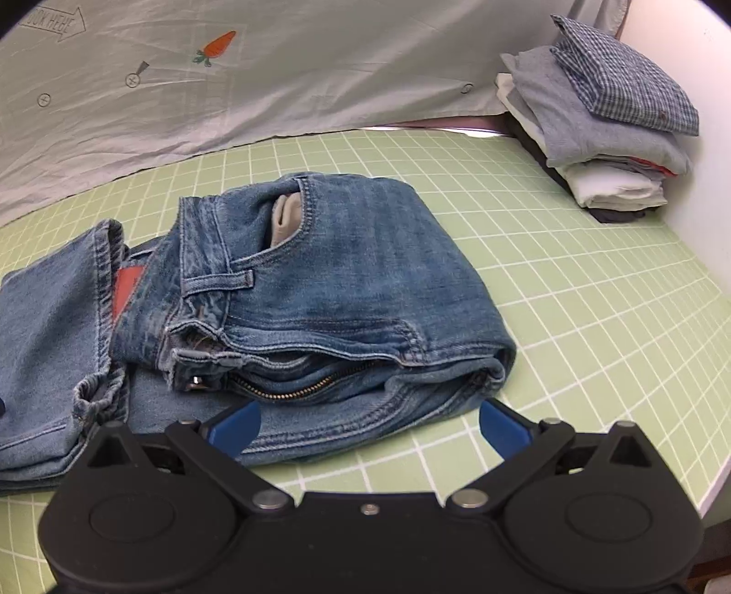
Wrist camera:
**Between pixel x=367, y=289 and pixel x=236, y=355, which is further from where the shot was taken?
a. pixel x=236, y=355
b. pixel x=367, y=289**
b. pixel x=367, y=289

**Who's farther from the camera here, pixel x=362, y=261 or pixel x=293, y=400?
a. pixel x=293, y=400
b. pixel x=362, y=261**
b. pixel x=362, y=261

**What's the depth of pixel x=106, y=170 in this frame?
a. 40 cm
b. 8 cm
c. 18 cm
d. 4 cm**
a. 40 cm

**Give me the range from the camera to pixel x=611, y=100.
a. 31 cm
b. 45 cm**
a. 31 cm

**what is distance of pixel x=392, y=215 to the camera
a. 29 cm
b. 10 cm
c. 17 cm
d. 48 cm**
a. 29 cm

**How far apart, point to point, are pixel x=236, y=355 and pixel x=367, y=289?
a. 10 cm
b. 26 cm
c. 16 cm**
a. 10 cm

